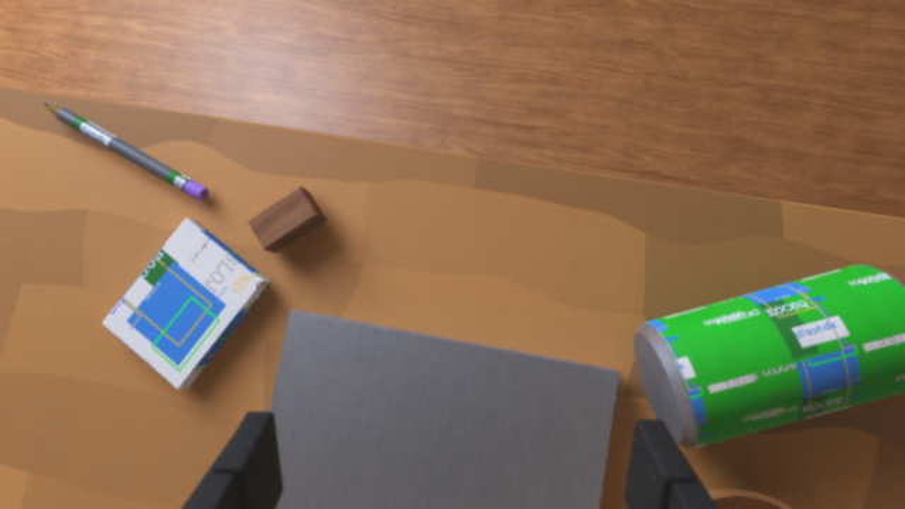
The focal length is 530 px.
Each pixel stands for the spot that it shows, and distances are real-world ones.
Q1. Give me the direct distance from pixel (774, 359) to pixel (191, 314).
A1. 316 millimeters

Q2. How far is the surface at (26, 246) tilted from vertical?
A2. 90 degrees

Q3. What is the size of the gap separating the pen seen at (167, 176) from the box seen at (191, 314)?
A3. 13 millimeters

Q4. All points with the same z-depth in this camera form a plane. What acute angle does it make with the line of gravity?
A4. 82 degrees

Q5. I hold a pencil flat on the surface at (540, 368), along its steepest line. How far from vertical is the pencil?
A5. 90 degrees

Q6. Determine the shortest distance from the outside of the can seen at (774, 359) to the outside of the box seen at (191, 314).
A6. 218 millimeters

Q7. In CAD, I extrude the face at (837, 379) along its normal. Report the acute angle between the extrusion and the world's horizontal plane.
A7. 69 degrees

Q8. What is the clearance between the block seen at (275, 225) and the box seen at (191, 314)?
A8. 16 millimeters

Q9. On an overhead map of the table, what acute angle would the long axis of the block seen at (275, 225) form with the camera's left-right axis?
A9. 33 degrees

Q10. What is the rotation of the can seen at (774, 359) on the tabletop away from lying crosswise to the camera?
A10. 15 degrees

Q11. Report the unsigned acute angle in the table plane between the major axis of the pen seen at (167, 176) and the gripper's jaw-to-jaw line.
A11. 28 degrees

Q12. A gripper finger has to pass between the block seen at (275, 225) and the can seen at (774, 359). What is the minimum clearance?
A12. 193 millimeters

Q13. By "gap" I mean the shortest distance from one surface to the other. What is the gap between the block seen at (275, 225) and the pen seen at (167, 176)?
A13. 40 millimeters

